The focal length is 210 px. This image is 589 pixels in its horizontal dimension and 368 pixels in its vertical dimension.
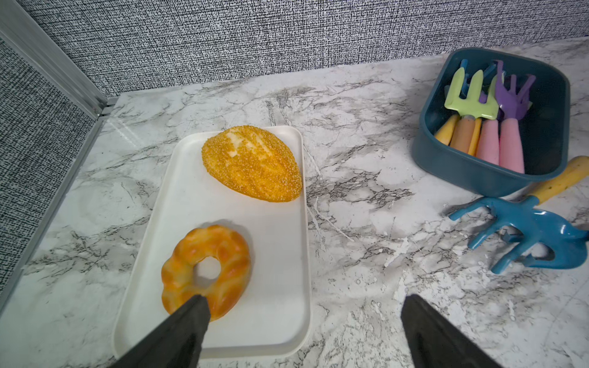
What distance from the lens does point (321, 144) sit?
0.347 metres

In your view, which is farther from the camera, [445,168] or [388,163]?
[388,163]

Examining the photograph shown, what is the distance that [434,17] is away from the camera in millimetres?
421

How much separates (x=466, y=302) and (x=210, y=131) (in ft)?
1.435

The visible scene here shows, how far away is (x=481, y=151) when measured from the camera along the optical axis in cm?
26.1

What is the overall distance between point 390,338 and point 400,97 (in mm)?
367

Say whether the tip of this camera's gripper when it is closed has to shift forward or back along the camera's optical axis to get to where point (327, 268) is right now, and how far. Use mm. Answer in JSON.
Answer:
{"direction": "forward", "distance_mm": 157}

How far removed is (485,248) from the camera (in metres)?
0.253

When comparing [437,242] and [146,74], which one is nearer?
[437,242]

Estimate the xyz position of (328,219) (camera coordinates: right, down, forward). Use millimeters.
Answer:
(38, 42, 283)

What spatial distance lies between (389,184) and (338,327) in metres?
0.189

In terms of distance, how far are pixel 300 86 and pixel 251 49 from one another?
0.435ft

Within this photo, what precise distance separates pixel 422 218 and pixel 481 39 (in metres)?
0.460

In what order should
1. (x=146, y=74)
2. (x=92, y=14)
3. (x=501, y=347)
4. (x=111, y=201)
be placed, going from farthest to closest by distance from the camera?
(x=146, y=74), (x=92, y=14), (x=111, y=201), (x=501, y=347)

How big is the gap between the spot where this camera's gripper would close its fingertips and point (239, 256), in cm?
16.4

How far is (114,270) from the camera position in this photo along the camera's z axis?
0.877ft

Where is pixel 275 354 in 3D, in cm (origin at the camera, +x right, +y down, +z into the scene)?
(-2.6, 15.9, 20.8)

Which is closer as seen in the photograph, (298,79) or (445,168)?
(445,168)

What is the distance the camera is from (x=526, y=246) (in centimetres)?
23.8

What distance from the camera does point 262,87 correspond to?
16.90 inches

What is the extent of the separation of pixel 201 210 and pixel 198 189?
3.7cm

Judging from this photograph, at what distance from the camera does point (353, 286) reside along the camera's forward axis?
241mm

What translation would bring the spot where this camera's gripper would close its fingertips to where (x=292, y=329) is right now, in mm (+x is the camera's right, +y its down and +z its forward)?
(-10, 94, 127)

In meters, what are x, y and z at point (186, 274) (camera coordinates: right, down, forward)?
(-0.133, 0.095, 0.238)

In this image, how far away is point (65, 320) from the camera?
0.243 metres

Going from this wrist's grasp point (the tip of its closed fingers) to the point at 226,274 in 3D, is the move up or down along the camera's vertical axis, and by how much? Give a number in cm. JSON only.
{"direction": "down", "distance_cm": 4.1}

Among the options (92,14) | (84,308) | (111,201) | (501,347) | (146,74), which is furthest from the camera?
(146,74)
